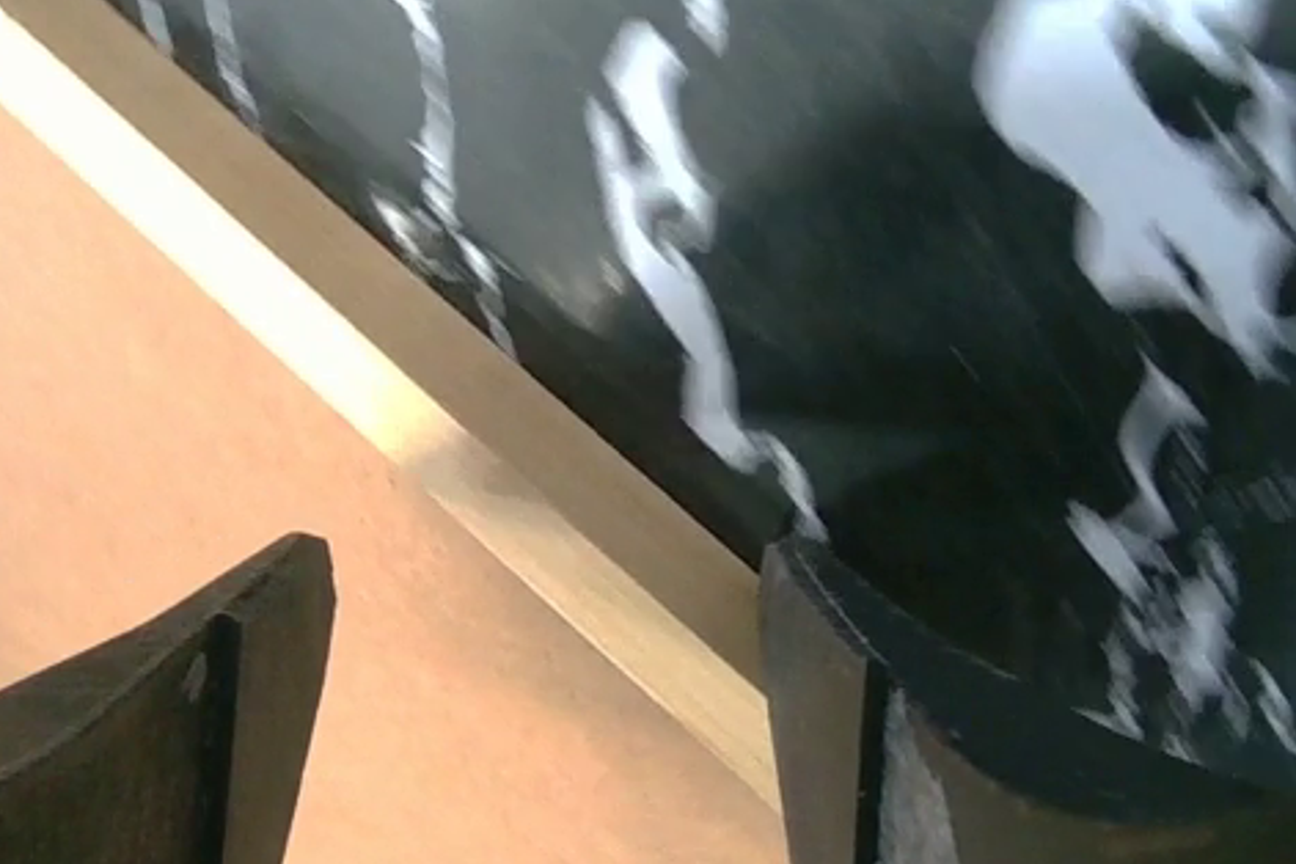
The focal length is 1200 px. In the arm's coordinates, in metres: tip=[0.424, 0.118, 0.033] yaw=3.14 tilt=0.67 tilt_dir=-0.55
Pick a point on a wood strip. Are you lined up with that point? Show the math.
Wood strip: pixel (609, 551)
Spot straight below the gripper: (550, 547)
Offset right in the picture ≈ 0.008 m
Offset up in the picture ≈ 0.002 m
Picture right, in the arm's axes = (cos(yaw), sin(yaw)) = (cos(3.14), sin(3.14)) = (-1.000, 0.002)
Picture up, in the arm's axes = (-sin(yaw), cos(yaw)) = (-0.002, -1.000)
Move = offset right · picture right + offset up · picture up = 0.008 · (-1.000, 0.002) + 0.002 · (-0.002, -1.000) = (-0.008, -0.002) m
New position = tip + move = (0.424, 0.118) + (-0.008, -0.002) = (0.416, 0.116) m
Distance to move = √((-0.008)² + (-0.002)²) = 0.008 m
Lined up (within 0.02 m)? 0.008 < 0.02, so yes
